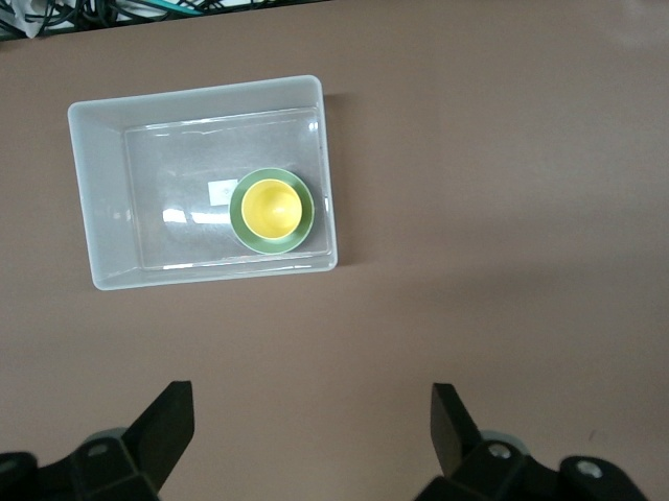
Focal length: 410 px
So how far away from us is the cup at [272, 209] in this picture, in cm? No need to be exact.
57 cm

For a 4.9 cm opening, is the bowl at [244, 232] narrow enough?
no

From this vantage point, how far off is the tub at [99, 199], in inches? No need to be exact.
22 in

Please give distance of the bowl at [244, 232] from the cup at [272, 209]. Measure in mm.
53 mm

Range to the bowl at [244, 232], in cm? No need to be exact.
58 cm

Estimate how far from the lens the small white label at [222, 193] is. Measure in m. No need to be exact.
0.61 m

